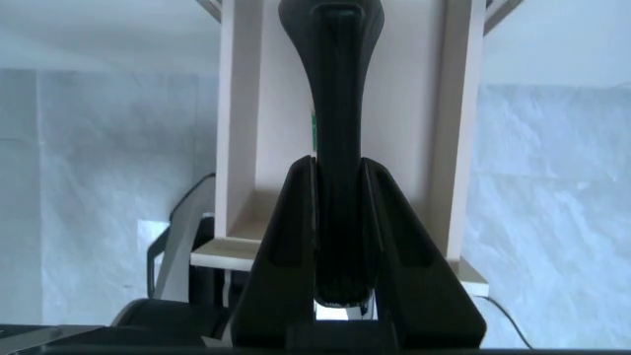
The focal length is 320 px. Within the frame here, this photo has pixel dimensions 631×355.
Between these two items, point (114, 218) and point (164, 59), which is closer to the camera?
point (164, 59)

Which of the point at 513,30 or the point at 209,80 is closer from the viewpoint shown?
the point at 513,30

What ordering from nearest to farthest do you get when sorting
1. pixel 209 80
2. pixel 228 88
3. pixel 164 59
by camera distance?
pixel 228 88, pixel 164 59, pixel 209 80

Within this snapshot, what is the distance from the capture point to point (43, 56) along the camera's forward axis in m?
0.73

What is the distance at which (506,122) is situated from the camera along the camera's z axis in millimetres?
889

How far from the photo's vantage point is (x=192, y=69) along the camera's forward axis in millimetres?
804

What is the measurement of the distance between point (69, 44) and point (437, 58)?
69.7cm

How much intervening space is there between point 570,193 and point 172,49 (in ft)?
3.47

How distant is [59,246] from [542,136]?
159.0cm

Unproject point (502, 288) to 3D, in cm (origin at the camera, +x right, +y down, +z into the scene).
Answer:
(54.1, 32.1, 92.5)

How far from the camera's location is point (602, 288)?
35.45 inches

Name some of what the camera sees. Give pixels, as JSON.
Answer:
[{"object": "black utensil", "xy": [333, 80]}]

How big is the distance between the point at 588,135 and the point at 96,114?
4.881 ft

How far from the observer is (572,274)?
0.90 m

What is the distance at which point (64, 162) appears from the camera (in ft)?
3.59

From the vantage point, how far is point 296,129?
614mm

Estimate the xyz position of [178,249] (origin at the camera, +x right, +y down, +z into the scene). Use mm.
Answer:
(-315, 169, 747)

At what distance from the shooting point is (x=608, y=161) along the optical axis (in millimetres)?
866
